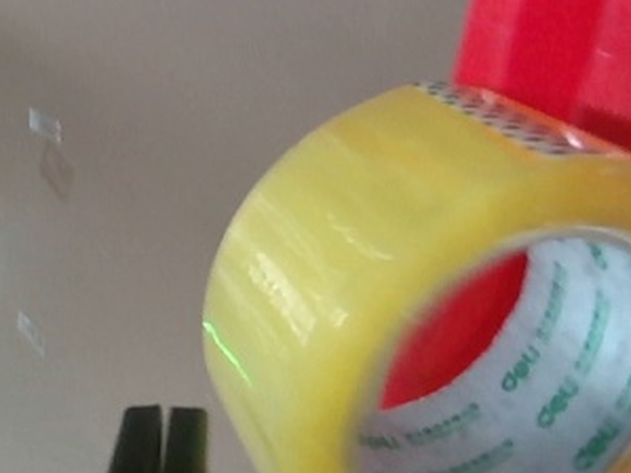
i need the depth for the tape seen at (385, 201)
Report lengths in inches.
6.5 in
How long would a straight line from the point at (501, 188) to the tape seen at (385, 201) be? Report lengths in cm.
2.2 cm
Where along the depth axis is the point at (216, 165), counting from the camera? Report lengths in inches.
13.3 in
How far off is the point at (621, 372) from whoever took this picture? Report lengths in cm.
21.0 cm
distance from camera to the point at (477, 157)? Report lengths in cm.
16.4 cm
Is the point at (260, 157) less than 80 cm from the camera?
yes
